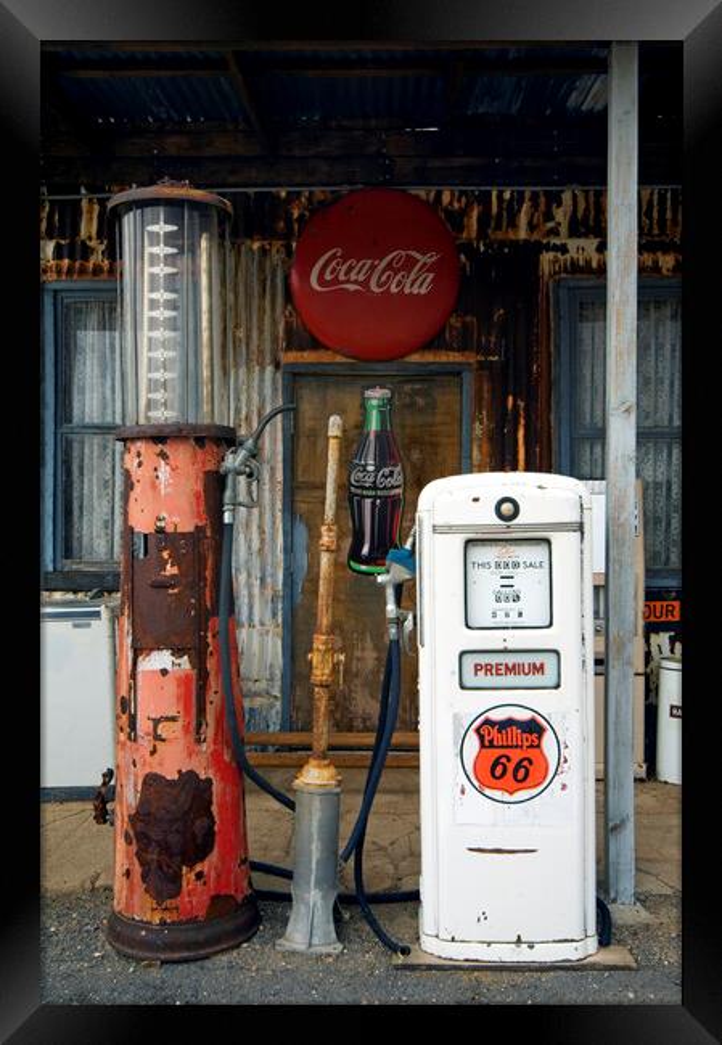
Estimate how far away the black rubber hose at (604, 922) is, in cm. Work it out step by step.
Edge pixels: (601, 897), (604, 947)
Physical size ≈ 19.4 cm
Size in the image = √((604 − 601)² + (947 − 897)²) = 50 px
Focal length ≈ 960 px
Depth = focal length × physical size ÷ size in the image = 960 × 19.4 ÷ 50 = 372.5 cm
